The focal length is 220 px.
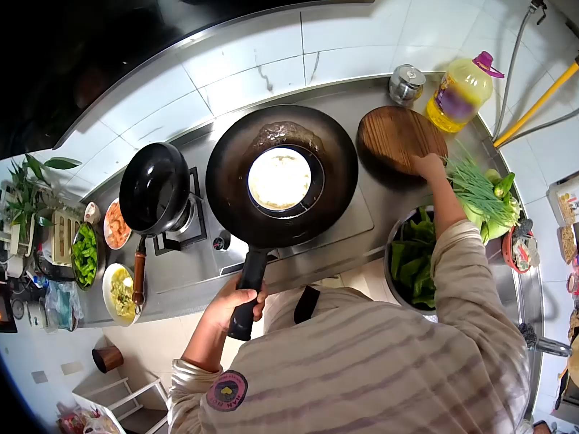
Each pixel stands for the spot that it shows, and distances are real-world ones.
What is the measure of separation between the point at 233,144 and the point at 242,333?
1.331 feet

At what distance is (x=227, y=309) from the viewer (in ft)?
1.056

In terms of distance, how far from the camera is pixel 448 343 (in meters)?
0.160

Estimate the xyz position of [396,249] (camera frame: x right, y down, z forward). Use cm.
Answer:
(23.6, 7.2, 45.2)

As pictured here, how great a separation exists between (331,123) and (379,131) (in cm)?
25.5

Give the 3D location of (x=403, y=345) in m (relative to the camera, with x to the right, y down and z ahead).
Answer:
(0.120, 0.142, 0.190)

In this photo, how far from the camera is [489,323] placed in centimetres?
15.3

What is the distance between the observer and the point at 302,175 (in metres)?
0.427

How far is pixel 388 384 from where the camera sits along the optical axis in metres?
0.154

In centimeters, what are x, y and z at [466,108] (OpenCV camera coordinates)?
(56.2, -36.2, 49.2)

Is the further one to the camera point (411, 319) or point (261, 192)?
point (261, 192)

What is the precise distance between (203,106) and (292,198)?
0.567m

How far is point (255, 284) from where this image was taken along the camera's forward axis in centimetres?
34.9

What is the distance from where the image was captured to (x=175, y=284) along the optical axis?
67.4cm

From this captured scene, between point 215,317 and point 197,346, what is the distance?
71mm

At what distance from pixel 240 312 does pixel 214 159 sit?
32.7 cm

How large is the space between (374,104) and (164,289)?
101.3 centimetres

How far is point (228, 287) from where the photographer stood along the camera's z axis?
34.8 centimetres

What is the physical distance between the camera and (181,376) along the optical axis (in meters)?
0.280
